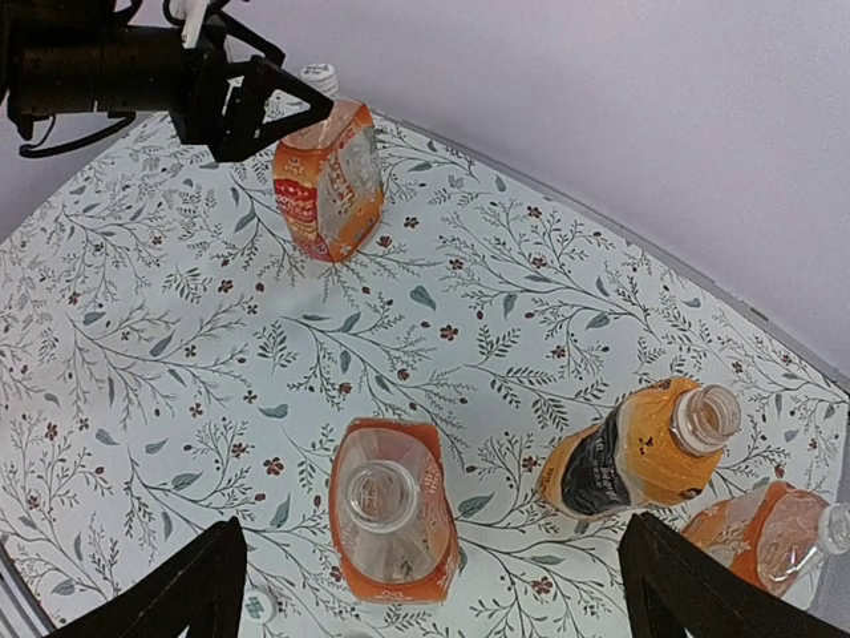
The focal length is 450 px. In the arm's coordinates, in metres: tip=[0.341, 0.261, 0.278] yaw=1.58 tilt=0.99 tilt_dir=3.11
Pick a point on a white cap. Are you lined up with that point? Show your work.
White cap: pixel (320, 76)
Spot straight below the gripper: (418, 557)
Offset right in the image: about -0.076 m
Offset up in the image: about 0.320 m
Image right, in the arm's axes = (cos(yaw), sin(yaw)) = (cos(1.58), sin(1.58)) = (-0.009, 1.000)
Image up, in the arm's axes = (-sin(yaw), cos(yaw)) = (-1.000, -0.009)
Move = offset right * image right + offset up * image up = -0.076 * (-0.009, 1.000) + 0.320 * (-1.000, -0.009) = (-0.319, -0.079) m
Goal = tip + move = (0.341, 0.261) + (-0.319, -0.079) = (0.022, 0.182) m
Length of the move = sqrt((-0.319)^2 + (-0.079)^2) = 0.329 m
Lined up (within 0.02 m)? 0.329 >= 0.02, so no
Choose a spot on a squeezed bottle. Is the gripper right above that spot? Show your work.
Squeezed bottle: pixel (393, 534)
Spot straight below the gripper: (418, 557)
Offset right in the image: about -0.012 m
Offset up in the image: about 0.010 m
Image right, in the arm's axes = (cos(yaw), sin(yaw)) = (cos(1.58), sin(1.58)) = (-0.009, 1.000)
Image up, in the arm's axes = (-sin(yaw), cos(yaw)) = (-1.000, -0.009)
Move = offset right * image right + offset up * image up = -0.012 * (-0.009, 1.000) + 0.010 * (-1.000, -0.009) = (-0.010, -0.012) m
Goal = tip + move = (0.341, 0.261) + (-0.010, -0.012) = (0.331, 0.249) m
Length of the move = sqrt((-0.010)^2 + (-0.012)^2) = 0.016 m
Lined up (within 0.02 m)? 0.016 < 0.02, so yes
